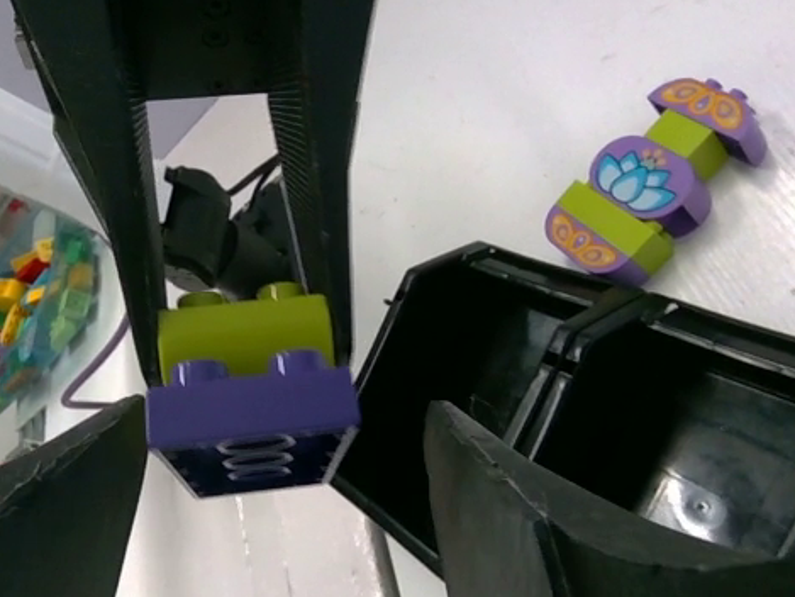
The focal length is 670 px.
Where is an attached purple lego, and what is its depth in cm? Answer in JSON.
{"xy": [253, 423], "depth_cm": 10.0}
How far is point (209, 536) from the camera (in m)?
0.608
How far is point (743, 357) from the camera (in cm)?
29.7
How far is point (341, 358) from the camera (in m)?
0.131
